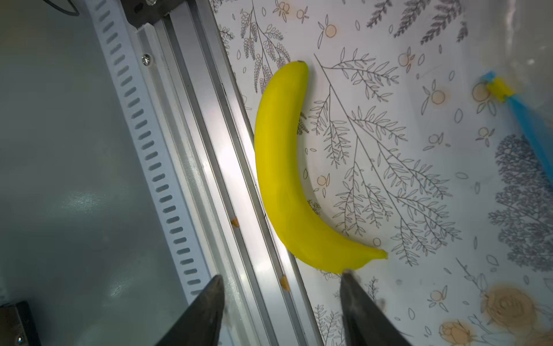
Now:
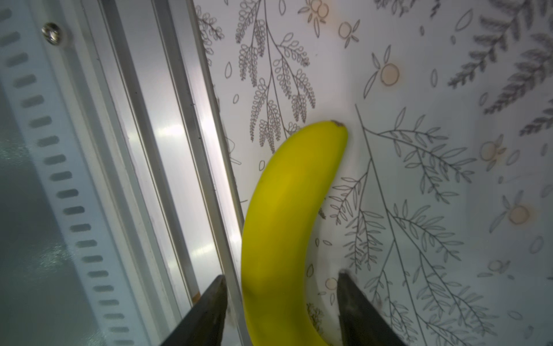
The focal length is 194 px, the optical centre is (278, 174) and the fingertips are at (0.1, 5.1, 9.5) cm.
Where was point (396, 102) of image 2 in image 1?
[338, 46]
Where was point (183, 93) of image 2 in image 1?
[215, 77]
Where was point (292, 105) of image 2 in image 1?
[277, 65]
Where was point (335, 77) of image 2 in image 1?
[299, 41]
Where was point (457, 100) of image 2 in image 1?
[375, 34]
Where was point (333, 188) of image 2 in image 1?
[310, 110]
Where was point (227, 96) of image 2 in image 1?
[239, 70]
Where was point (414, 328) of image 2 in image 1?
[388, 204]
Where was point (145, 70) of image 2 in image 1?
[193, 70]
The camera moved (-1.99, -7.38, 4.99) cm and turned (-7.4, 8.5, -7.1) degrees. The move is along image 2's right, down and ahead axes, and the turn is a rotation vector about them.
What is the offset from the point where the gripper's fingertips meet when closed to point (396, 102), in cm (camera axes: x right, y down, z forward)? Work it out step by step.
Match in image 1: (338, 46)
Lens distortion: small, but non-square pixels can throw off triangulation
Depth ≈ 9.2 cm
Right of the camera ≈ 5.6 cm
Down from the camera ≈ -3.2 cm
Offset = (right, down, depth) - fingertips = (5.6, -3.2, 9.2) - (0.1, 5.1, 9.5) = (5.5, -8.3, -0.3) cm
Between the fingers? no
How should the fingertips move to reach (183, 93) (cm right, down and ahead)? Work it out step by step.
Match in image 1: (215, 77)
Lens distortion: small, but non-square pixels can throw off triangulation
Depth ≈ 10.7 cm
Right of the camera ≈ -5.3 cm
Down from the camera ≈ -4.2 cm
Offset = (right, down, depth) - fingertips = (-5.3, -4.2, 10.7) - (0.1, 5.1, 9.5) = (-5.4, -9.3, 1.2) cm
Between the fingers? no
